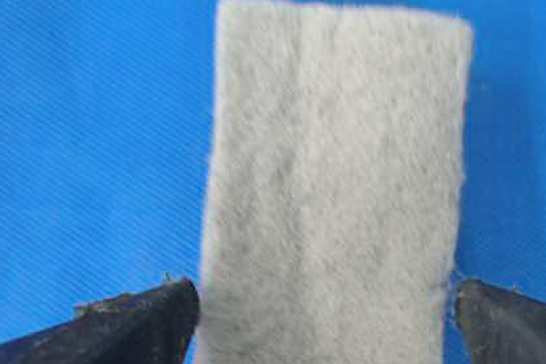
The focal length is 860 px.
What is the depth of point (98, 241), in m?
0.212
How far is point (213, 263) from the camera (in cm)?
18.3
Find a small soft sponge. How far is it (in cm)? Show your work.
Pixel: (332, 213)
Endpoints: (203, 246), (451, 267)
Size in pixels = sqrt((451 - 203)**2 + (267 - 246)**2) = 249 px
True size ~ 5.3 cm
Depth = focal length * true size / size in pixels = 860 * 5.3 / 249 = 18.3 cm
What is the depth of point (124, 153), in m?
0.215
